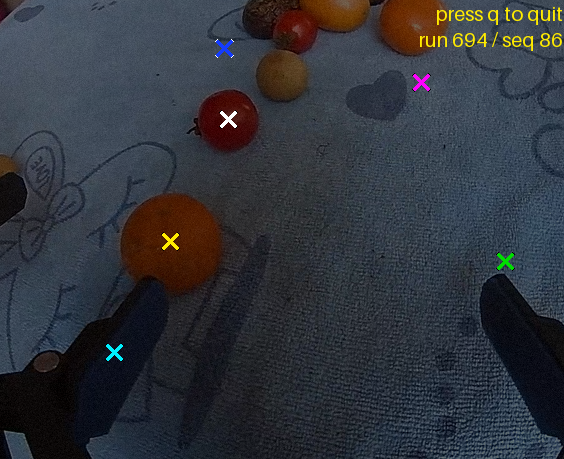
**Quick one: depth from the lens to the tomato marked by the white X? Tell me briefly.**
I'd say 17 centimeters.

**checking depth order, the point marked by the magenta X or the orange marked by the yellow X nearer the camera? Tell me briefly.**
The orange marked by the yellow X.

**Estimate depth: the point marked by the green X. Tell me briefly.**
The depth is 13 centimeters.

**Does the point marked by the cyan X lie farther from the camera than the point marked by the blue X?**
Nope

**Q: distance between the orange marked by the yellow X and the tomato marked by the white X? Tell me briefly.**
Somewhere around 7 centimeters.

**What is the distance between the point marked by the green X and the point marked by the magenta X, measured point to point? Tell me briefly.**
About 10 centimeters, straight-line.

